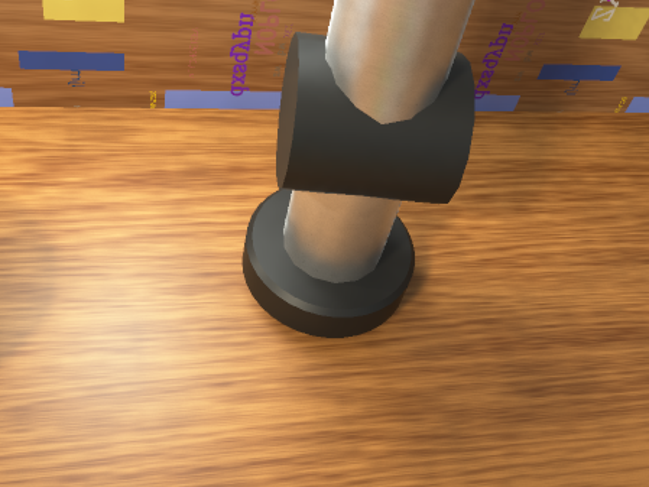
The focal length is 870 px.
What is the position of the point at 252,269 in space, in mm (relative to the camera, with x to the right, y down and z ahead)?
(-51, 18, 612)

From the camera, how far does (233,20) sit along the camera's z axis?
672 millimetres

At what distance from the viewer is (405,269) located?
0.63 metres

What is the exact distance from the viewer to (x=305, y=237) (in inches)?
23.02

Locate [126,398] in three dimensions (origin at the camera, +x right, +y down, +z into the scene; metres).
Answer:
(-0.128, 0.100, 0.565)

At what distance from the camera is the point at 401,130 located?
49.2 cm

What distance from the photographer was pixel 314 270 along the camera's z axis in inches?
23.68

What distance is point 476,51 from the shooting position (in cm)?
74.3

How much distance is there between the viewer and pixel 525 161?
773mm

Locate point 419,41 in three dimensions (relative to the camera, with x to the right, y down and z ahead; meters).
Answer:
(0.050, -0.106, 0.449)

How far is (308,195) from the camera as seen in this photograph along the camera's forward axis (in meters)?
0.56

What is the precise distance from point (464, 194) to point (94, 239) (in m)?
0.31

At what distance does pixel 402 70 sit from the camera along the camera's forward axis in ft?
1.52
